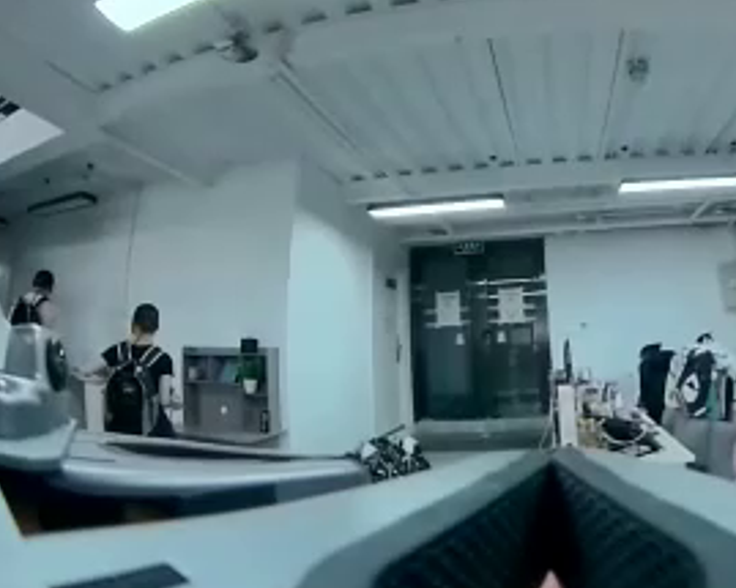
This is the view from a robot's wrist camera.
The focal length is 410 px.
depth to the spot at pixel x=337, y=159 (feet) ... 12
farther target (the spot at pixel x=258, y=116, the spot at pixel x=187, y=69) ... spot at pixel x=258, y=116
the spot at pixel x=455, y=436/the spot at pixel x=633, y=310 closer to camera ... spot at pixel x=633, y=310
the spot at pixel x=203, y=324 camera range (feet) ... 12
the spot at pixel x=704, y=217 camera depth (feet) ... 12
